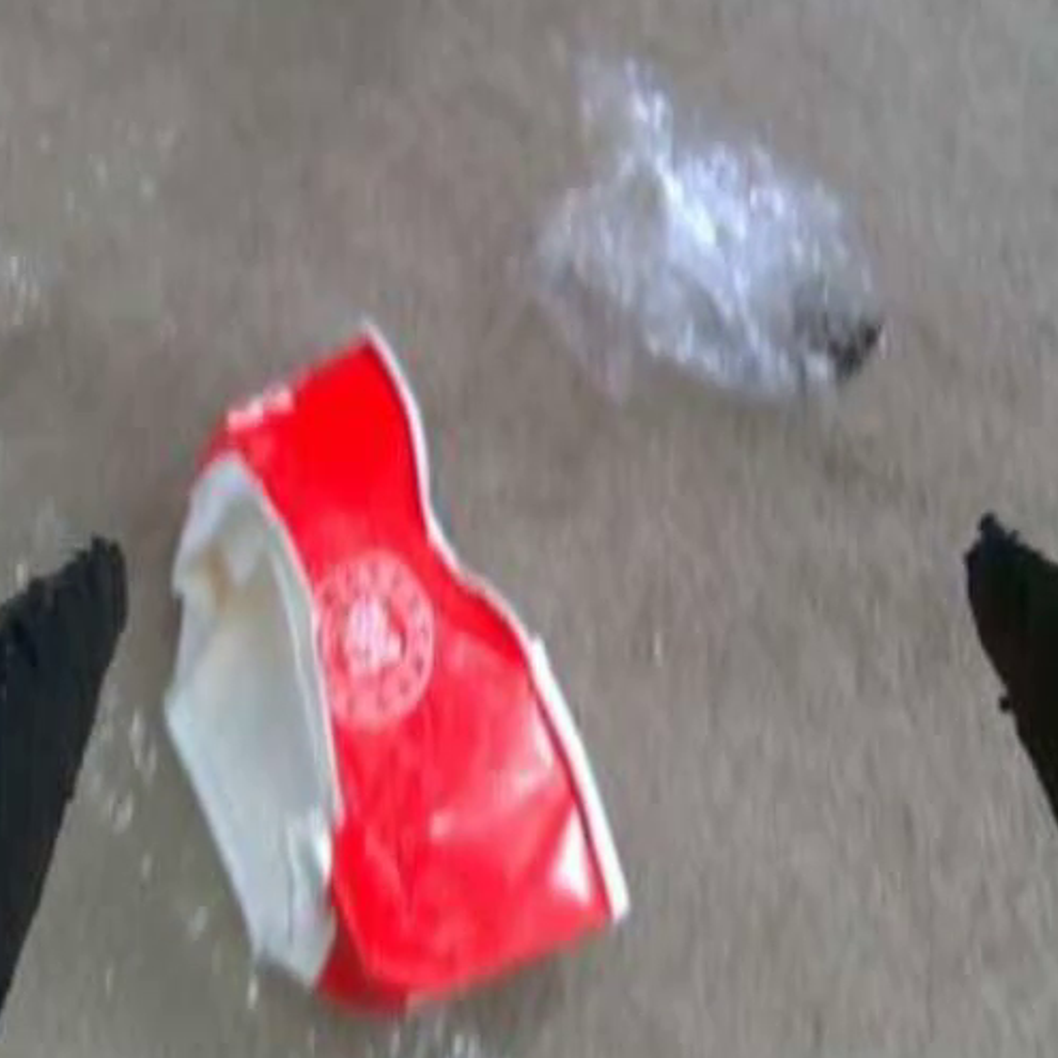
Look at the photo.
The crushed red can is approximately 10 centimetres in width.
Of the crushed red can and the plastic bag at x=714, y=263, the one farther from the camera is the plastic bag.
